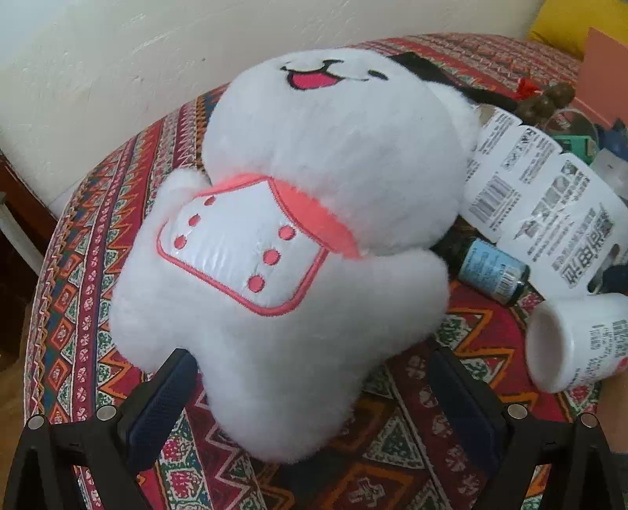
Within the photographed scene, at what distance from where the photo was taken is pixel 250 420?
8.3 cm

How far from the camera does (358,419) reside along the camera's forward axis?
4.23 inches

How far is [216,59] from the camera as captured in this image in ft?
1.254

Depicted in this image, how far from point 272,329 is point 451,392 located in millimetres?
72

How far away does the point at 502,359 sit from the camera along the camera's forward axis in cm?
10.1

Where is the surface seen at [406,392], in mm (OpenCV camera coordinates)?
(50, 69, 110)

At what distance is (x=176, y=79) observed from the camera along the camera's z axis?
38.5 cm

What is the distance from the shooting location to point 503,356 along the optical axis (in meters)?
0.102

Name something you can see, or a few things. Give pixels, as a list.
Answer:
- pale wall (117, 59)
- white printed card (550, 212)
- blue label (492, 270)
- white plush toy (298, 219)

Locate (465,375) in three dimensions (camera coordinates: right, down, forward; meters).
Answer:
(0.057, 0.043, 0.072)

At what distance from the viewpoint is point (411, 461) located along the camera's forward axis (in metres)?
0.087

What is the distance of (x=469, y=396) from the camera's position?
2.46 inches
